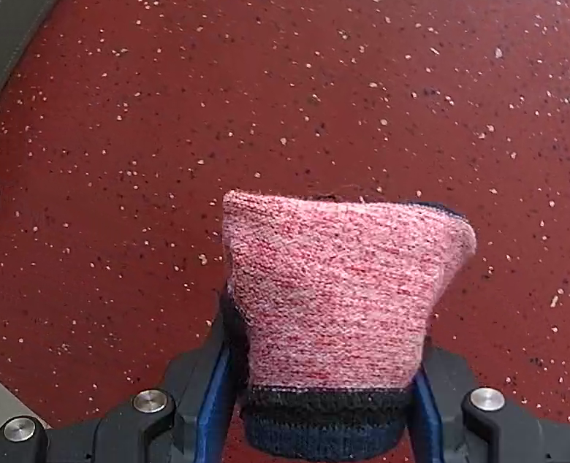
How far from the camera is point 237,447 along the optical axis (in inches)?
10.25

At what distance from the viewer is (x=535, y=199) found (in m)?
0.239

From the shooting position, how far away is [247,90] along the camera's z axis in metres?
0.269

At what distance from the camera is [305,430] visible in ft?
0.276

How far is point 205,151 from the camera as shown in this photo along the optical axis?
271 mm

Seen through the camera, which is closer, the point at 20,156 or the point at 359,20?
the point at 359,20

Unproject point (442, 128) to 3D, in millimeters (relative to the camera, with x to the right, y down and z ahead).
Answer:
(92, -60, 248)

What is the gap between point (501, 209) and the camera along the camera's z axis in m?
0.242

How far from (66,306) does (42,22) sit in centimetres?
22.5

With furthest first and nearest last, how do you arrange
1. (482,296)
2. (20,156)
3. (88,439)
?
(20,156), (482,296), (88,439)

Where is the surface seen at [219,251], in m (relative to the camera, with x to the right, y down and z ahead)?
(-0.039, 0.012, 0.268)

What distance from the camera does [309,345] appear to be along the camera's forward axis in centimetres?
8.6

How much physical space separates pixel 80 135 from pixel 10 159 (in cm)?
7.1

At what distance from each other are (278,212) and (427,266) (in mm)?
33

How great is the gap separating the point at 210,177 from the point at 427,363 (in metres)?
0.204

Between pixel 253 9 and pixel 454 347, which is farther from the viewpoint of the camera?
pixel 253 9

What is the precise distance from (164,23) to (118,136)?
8.5 cm

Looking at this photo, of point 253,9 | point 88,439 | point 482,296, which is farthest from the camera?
point 253,9

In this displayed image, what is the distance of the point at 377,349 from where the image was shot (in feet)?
0.280

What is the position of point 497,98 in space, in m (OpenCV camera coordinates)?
(0.129, -0.080, 0.244)

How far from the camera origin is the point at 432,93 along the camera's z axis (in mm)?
250

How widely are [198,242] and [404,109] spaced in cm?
14.7

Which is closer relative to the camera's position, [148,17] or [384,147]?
[384,147]
